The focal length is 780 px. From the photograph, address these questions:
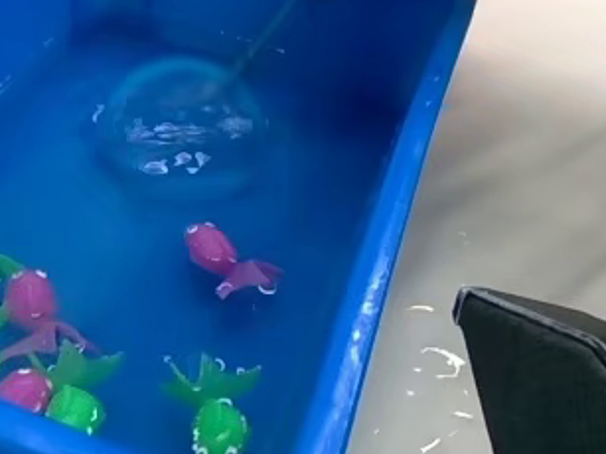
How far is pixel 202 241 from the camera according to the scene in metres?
0.275

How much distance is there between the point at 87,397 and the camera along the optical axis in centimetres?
21.6

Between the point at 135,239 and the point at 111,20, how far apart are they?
15.1 cm

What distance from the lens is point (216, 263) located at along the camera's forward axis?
271mm

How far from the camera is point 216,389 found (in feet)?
0.778

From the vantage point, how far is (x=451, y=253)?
1.150ft

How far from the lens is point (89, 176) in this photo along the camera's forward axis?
31.0 centimetres

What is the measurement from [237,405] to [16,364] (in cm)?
6.8

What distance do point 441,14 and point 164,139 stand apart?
0.431 feet

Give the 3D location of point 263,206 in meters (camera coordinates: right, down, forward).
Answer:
(-0.017, -0.008, 0.315)

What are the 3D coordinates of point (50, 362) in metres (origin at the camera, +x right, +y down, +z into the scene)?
(-0.077, 0.041, 0.229)

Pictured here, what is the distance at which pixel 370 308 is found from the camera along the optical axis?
0.200 metres

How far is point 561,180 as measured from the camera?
416mm

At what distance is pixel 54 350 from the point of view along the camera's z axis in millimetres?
232

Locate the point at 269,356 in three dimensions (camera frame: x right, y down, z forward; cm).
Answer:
(-1.2, 4.2, 25.2)

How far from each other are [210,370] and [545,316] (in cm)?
16.8

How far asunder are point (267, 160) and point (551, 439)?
26.8cm
